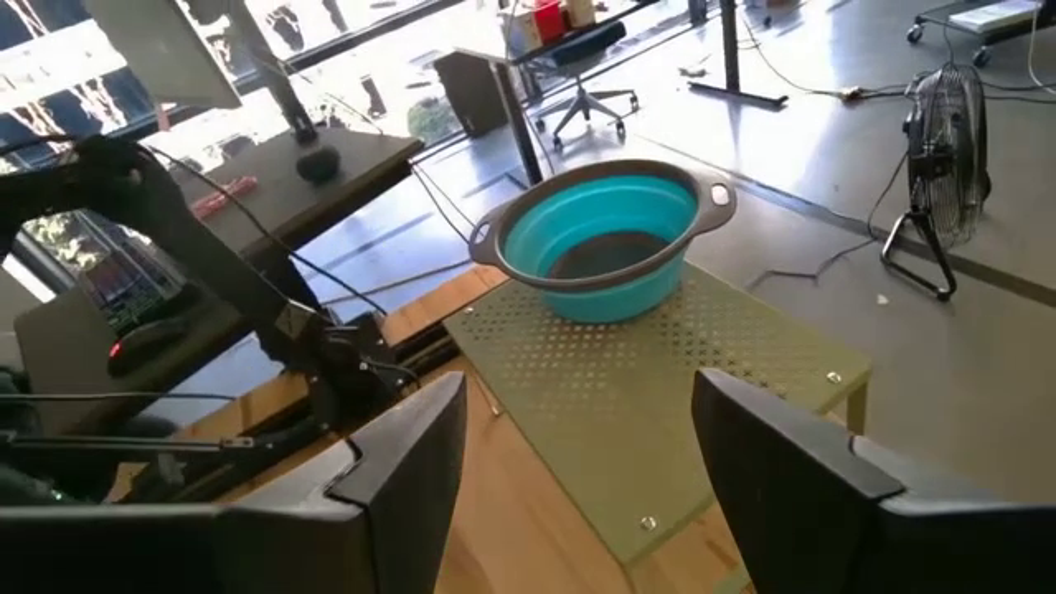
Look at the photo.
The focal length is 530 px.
From the viewpoint of this photo, the blue bowl is 57.9 cm away.
Seen from the camera, the stand @ x=918, y=216 lies at a depth of 158.9 cm.
The blue bowl is approximately 19.9 cm in width.
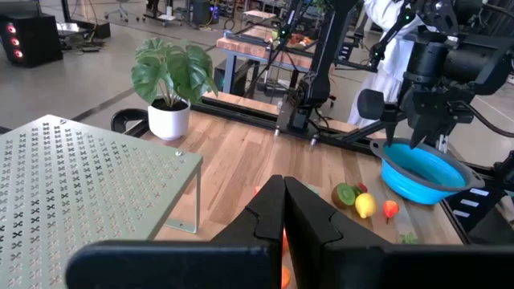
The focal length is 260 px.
From the viewpoint of this photo, the bowl is 66.5 cm away.
Seen from the camera, the fruit @ x=365, y=201 lies at a depth of 51.6 cm.
The fruit @ x=365, y=201 is approximately 4.0 cm in width.
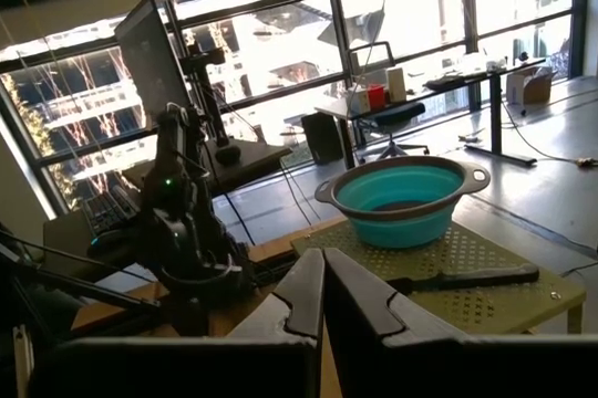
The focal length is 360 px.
From the viewpoint of this photo, the blue bowl is 61.0 cm away.
